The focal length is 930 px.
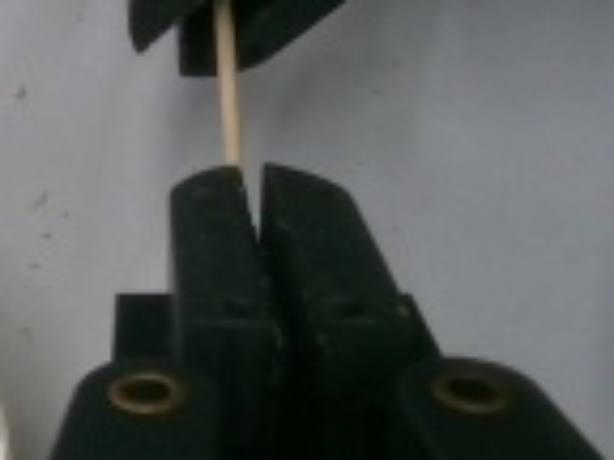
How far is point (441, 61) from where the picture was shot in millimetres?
172

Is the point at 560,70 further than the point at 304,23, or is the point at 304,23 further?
the point at 560,70

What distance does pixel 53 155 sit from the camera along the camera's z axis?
0.16m

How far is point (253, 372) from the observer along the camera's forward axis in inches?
3.02

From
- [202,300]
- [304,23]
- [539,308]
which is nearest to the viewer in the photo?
[202,300]

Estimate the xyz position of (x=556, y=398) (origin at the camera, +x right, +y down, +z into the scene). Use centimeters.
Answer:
(3.8, 2.6, 15.5)

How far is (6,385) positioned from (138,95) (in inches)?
2.18

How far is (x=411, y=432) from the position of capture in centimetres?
6.8

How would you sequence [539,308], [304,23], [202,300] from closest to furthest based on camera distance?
1. [202,300]
2. [304,23]
3. [539,308]

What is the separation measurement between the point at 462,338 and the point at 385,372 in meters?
0.08

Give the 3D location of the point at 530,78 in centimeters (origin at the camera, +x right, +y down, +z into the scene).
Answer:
(3.9, -2.7, 17.3)

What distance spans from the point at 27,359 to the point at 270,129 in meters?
0.06

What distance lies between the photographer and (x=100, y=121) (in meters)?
0.16

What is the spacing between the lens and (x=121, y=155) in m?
0.16

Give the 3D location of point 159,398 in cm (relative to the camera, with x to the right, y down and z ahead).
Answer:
(-1.1, 1.3, 7.1)

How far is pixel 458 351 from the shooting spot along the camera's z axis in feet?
0.51

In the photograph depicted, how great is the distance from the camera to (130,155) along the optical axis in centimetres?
15.8

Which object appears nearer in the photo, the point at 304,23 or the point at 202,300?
the point at 202,300

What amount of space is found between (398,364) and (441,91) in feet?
0.33

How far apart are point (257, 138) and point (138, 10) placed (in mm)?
41

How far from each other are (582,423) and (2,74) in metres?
0.11

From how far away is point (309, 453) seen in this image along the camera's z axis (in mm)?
78

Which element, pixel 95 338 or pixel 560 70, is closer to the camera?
pixel 95 338
